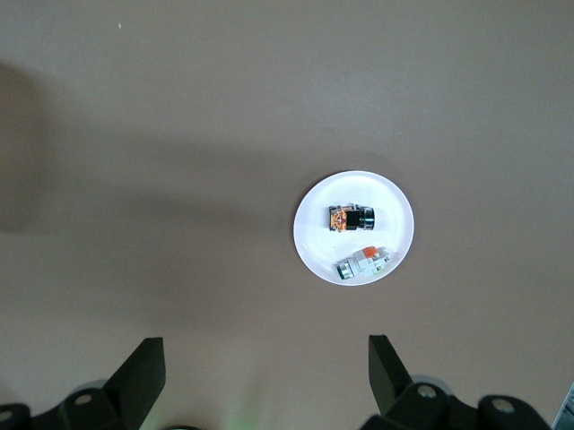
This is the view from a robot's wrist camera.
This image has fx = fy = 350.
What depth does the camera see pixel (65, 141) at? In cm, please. 52.1 centimetres
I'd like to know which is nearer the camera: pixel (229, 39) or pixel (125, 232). pixel (229, 39)
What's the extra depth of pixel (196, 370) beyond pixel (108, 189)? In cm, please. 8.2 centimetres
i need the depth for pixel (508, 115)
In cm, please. 50.3 centimetres
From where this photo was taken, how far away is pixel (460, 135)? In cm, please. 51.2 centimetres
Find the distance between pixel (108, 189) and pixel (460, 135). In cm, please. 54.3 centimetres
